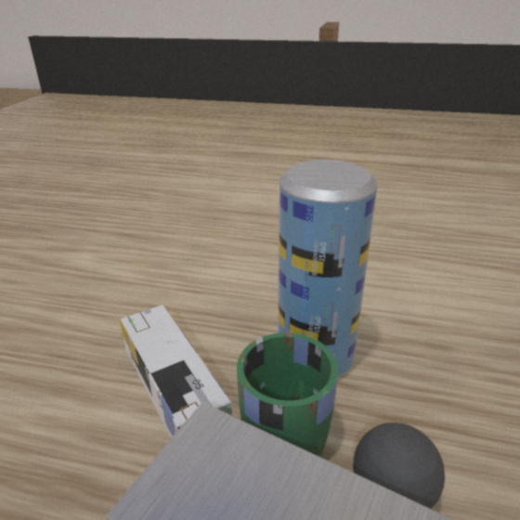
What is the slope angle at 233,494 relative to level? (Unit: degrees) 0°.
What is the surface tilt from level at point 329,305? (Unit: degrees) 90°.
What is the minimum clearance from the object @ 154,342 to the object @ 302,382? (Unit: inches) 0.2 inches.
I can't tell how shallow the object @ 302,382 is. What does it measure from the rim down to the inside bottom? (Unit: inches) 2.2 inches.
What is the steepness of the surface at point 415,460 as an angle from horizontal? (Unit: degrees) 24°.
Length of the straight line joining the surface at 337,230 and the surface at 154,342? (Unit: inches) 5.4 inches.
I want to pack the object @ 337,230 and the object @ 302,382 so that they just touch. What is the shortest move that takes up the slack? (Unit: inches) 0.8 inches.
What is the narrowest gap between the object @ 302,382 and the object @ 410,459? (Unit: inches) 0.6 inches.
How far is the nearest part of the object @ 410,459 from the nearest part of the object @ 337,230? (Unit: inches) 2.2 inches.
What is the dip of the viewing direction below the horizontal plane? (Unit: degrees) 32°.
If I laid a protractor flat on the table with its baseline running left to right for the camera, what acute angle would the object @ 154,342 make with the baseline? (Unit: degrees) 59°.
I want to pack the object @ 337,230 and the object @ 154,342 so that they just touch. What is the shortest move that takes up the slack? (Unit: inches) 2.1 inches.
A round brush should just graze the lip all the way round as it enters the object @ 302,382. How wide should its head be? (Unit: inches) 1.7 inches.
